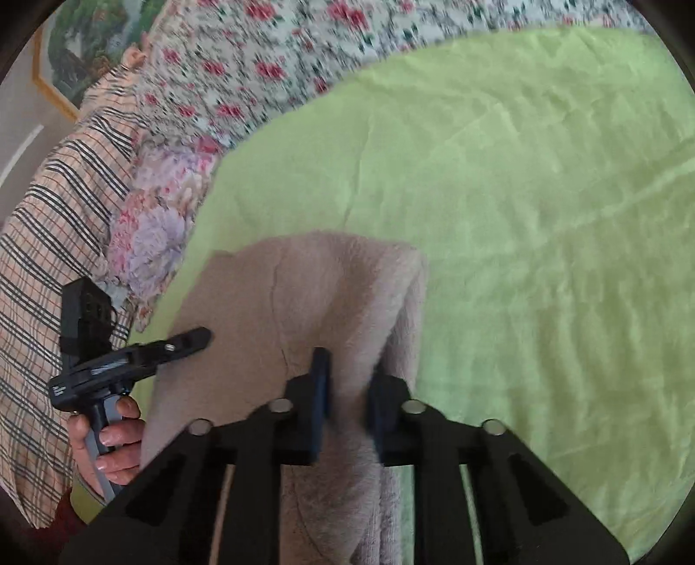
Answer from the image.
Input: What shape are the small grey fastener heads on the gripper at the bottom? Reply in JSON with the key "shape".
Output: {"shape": "round"}
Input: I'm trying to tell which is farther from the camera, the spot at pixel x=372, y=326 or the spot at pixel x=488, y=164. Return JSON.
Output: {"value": "spot at pixel x=488, y=164"}
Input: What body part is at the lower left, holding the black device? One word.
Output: Hand
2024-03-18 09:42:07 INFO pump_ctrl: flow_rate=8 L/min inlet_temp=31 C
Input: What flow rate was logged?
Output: The logged flow rate was 8 L/min.
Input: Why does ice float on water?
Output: Ice floats because it is less dense than liquid water.
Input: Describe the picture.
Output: A black gripper reaches toward a greyish-brown piece of fabric over a light green cloth, while a hand at the left holds another black gripper-like device near the fabric, with floral and plaid fabrics behind.
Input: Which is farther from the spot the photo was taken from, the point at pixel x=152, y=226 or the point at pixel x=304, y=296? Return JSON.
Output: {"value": "point at pixel x=152, y=226"}
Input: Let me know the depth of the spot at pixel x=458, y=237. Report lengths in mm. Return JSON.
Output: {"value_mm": 160}
